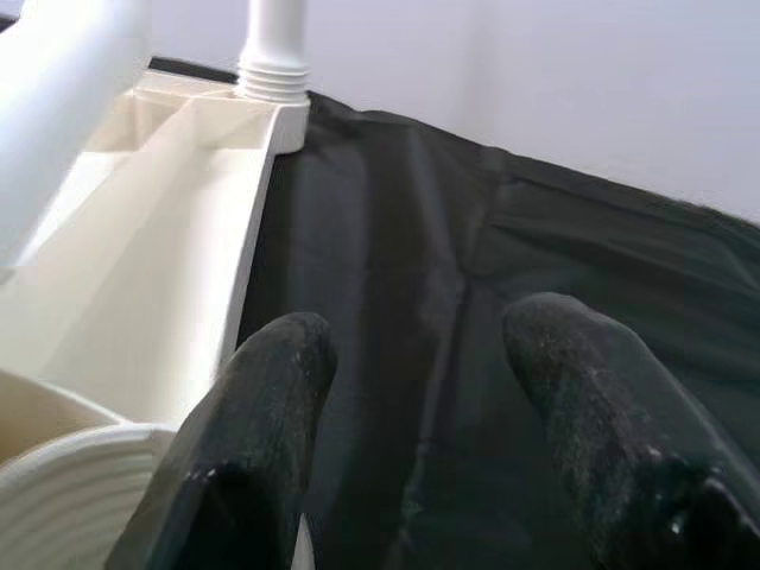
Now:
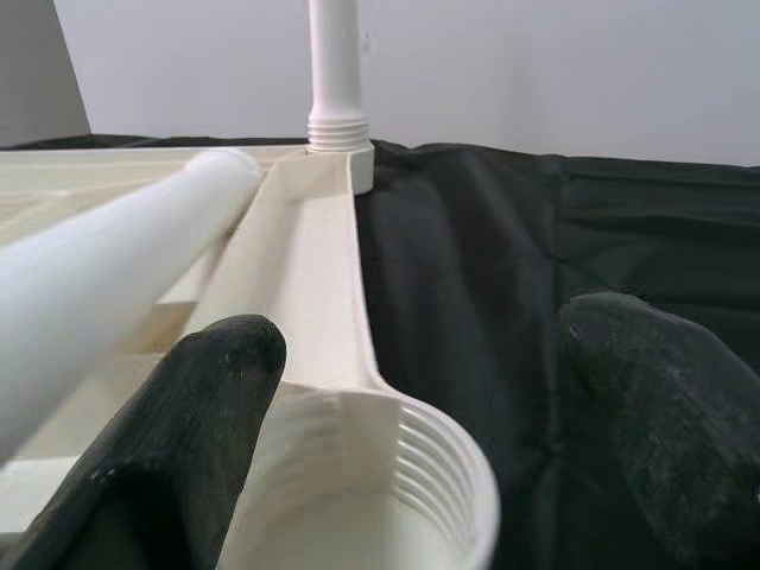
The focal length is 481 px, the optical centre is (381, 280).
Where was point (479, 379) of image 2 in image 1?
[349, 409]
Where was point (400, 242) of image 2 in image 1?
[312, 221]
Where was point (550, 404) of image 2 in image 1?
[416, 453]
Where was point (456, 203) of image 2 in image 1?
[385, 186]
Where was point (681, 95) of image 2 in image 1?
[633, 117]
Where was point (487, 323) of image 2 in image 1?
[378, 338]
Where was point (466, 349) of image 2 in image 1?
[346, 368]
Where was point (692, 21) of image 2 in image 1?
[660, 44]
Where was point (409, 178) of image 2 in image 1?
[343, 145]
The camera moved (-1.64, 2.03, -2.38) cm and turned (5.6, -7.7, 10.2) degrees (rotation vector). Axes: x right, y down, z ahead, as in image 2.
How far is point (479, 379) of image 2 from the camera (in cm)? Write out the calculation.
Match in image 1: (349, 409)
Lens distortion: small
Without the rotation = (349, 409) rotated by (-5.6, 7.7, -10.2) degrees = (442, 459)
Parallax in y = 459 - 379 = 80 px
Pixels from centre = 459 - 280 = 179 px
Depth = (focal length × move down - pixels from centre × move ahead) / parallax = (481 × 2.03 - 179 × (-2.38)) / 80 = (976.43 - (-426.02)) / 80 = 1402.45 / 80 = 17.5 cm
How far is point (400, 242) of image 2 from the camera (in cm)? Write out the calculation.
Match in image 1: (312, 221)
Lens distortion: small
Without the rotation = (312, 221) rotated by (-5.6, 7.7, -10.2) degrees = (372, 276)
Parallax in y = 276 - 242 = 34 px
Pixels from centre = 276 - 280 = -4 px
Depth = (focal length × move down - pixels from centre × move ahead) / parallax = (481 × 2.03 - (-4) × (-2.38)) / 34 = (976.43 - 9.52) / 34 = 966.91 / 34 = 28.4 cm
